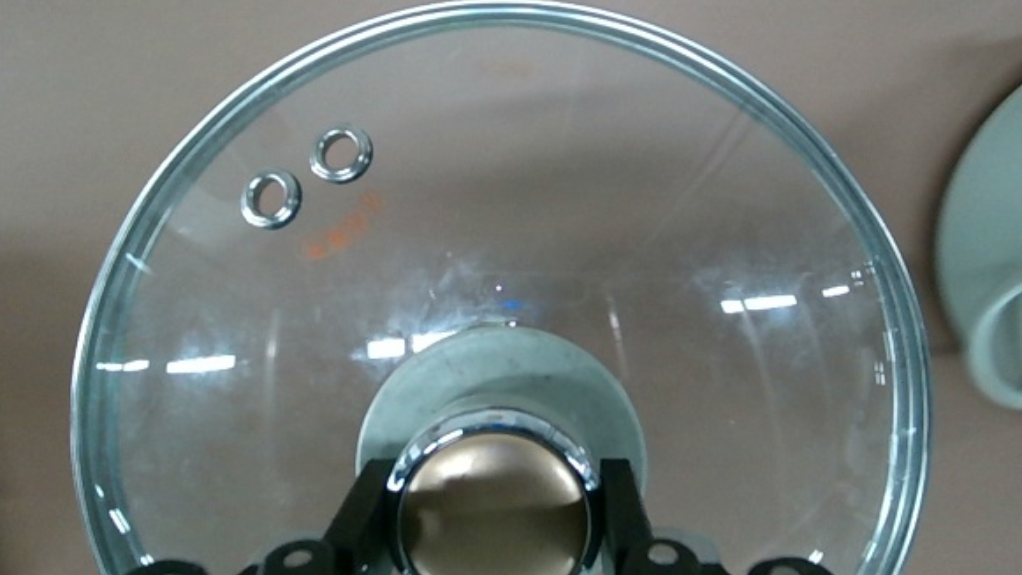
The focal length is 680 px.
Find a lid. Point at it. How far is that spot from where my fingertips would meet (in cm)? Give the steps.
Where the fingertips would meet: pixel (497, 495), depth ≈ 16.4 cm
Lid: pixel (266, 283), depth ≈ 21.3 cm
Ahead = object depth - fingertip depth = 21.3 - 16.4 = 4.9 cm
Right of the fingertips ≈ -7.5 cm
Down from the fingertips ≈ -4.8 cm
Straight-line distance = √(ahead² + right² + down²) = √(4.9² + (-7.5)² + (-4.8)²) = 10.2 cm
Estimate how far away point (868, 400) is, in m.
0.213
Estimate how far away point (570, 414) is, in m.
0.160
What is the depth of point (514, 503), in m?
0.137
